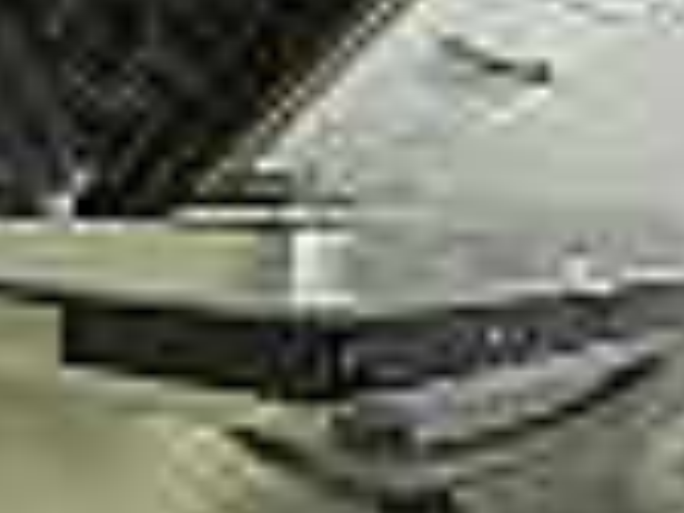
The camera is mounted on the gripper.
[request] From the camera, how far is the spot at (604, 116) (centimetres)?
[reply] It's roughly 156.2 cm from the lens.
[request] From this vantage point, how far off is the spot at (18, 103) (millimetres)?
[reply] That's 1130 mm.
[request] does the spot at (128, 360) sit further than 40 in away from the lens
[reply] Nope
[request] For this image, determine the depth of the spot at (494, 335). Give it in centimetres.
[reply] Maybe 57.6 cm.
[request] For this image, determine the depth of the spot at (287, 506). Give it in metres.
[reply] Roughly 1.607 m.
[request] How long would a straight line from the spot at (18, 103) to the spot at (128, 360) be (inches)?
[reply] Looks like 26.7 in.
